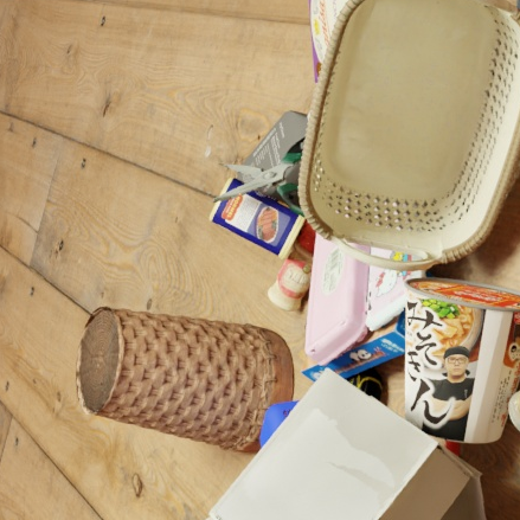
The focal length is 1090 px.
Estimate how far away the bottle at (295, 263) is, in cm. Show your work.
Endpoints: (314, 232), (275, 306)
Real size ≈ 9.4 cm
Apparent size = √((314 - 275)² + (306 - 232)²) = 84 px
Depth = focal length · real size / apparent size = 1090 · 9.4 / 84 = 122.0 cm
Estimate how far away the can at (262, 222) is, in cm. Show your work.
Endpoints: (216, 202), (294, 242)
Real size ≈ 9.8 cm
Apparent size = √((294 - 216)² + (242 - 202)²) = 88 px
Depth = focal length · real size / apparent size = 1090 · 9.8 / 88 = 121.4 cm
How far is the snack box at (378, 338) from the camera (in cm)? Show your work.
Endpoints: (304, 375), (424, 274)
Real size ≈ 15.7 cm
Apparent size = √((424 - 304)² + (375 - 274)²) = 157 px
Depth = focal length · real size / apparent size = 1090 · 15.7 / 157 = 109.0 cm
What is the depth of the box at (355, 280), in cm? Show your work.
Endpoints: (317, 228), (317, 365)
Real size ≈ 13.7 cm
Apparent size = 365 - 228 = 137 px
Depth = focal length · real size / apparent size = 1090 · 13.7 / 137 = 109.0 cm
